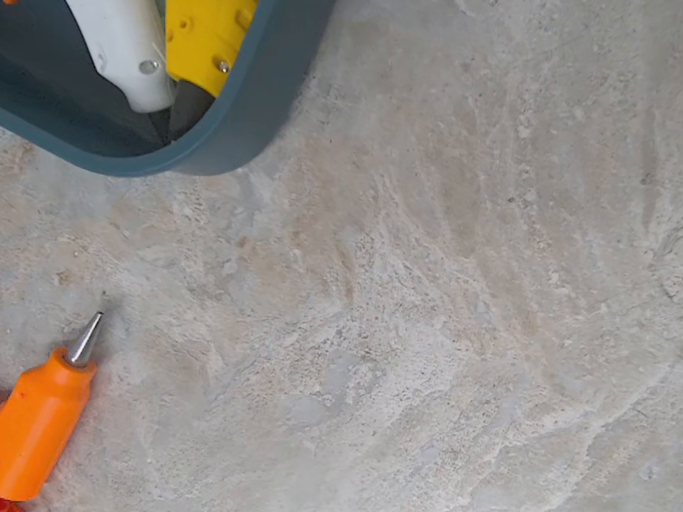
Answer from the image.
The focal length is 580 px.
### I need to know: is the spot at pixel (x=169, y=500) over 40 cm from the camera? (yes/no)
no

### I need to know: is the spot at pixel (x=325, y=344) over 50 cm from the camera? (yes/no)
no

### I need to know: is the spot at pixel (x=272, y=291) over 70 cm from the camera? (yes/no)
no

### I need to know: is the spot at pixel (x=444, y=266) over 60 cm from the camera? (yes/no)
no

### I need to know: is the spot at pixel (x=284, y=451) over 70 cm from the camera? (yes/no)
no

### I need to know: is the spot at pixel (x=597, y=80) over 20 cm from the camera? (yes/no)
yes

